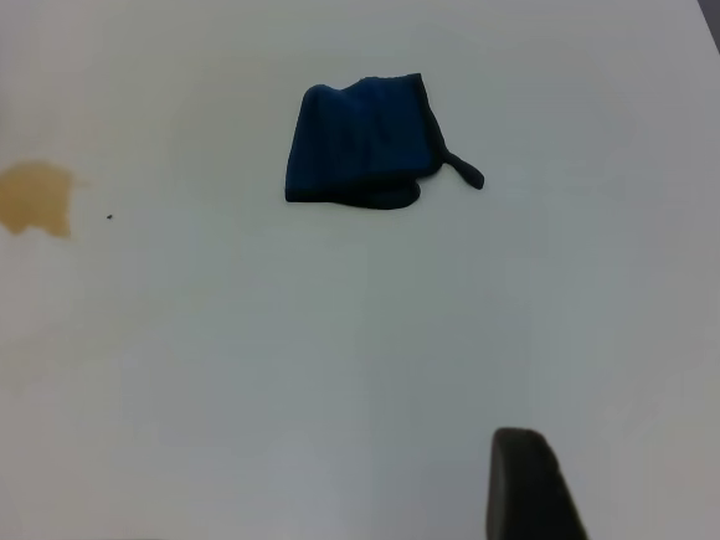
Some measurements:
Can you estimate how far the surface at (349, 309) is from the surface at (227, 327) (centimetres)?
That's roughly 8.7 cm.
How far is the surface at (462, 104) to the surface at (463, 251) (centimetres)?
It comes to 15.0 cm.
How far off is the rag from whoever took this picture (centimetres)?
I'd estimate 60.3 cm.
